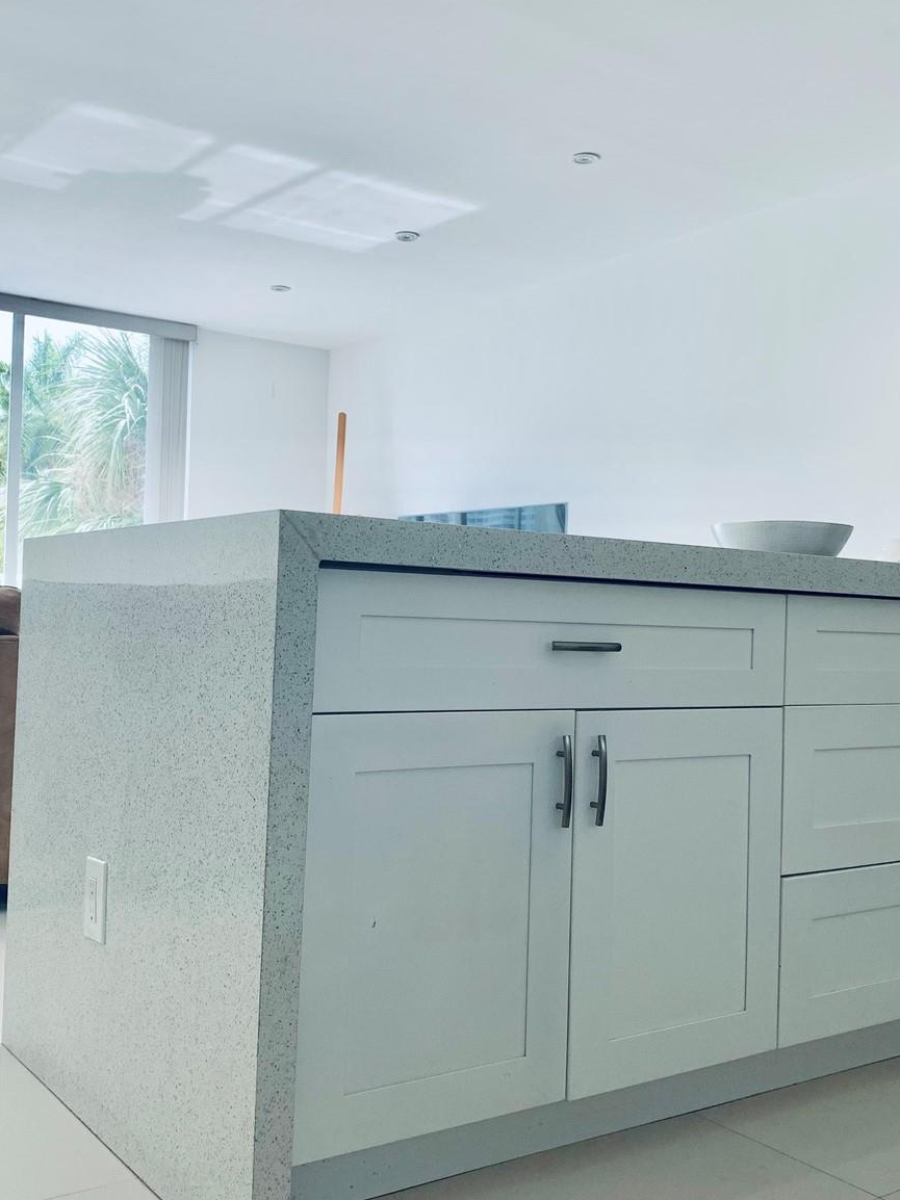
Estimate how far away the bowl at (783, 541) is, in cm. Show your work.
Endpoints: (713, 529), (849, 539)
Actual size ≈ 27.8 cm
Size in pixels = √((849 - 713)² + (539 - 529)²) = 136 px
Focal length ≈ 1250 px
Depth = focal length · actual size / size in pixels = 1250 · 27.8 / 136 = 255.5 cm
